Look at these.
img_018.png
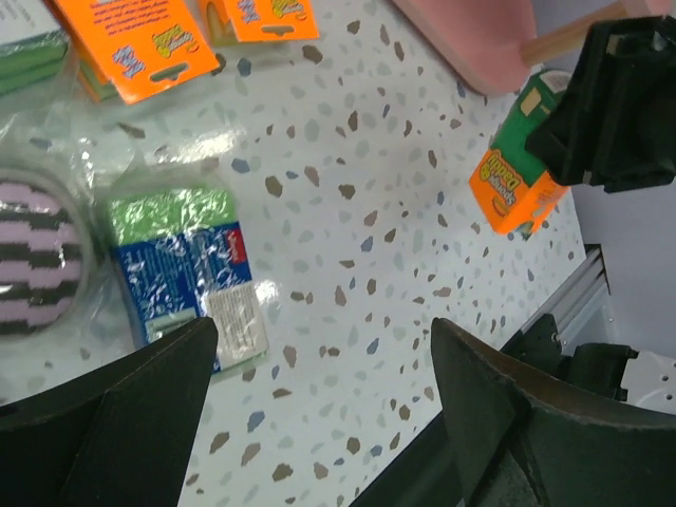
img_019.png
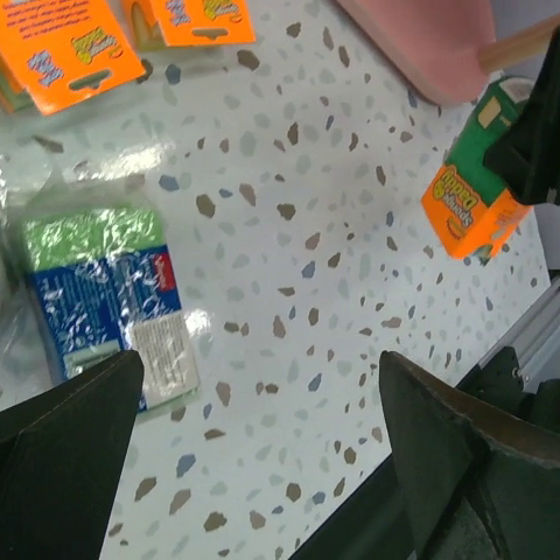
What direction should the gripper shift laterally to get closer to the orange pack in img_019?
left
